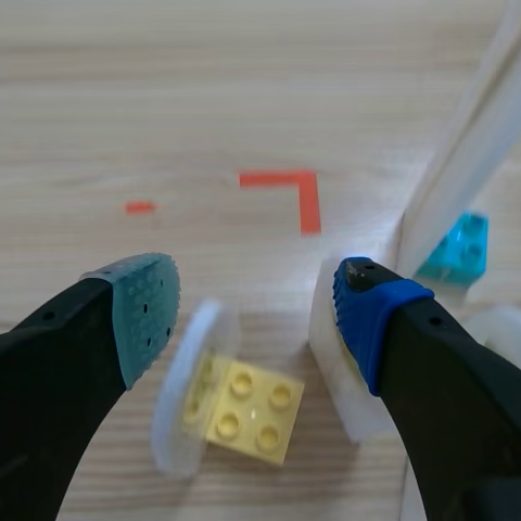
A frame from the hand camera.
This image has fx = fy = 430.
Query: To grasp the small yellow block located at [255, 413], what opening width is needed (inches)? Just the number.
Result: 1.3
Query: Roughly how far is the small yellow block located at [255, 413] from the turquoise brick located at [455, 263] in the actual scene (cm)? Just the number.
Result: 11.5
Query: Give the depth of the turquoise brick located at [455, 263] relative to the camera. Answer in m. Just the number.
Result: 0.202
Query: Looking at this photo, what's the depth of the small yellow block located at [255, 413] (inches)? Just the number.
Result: 7.1
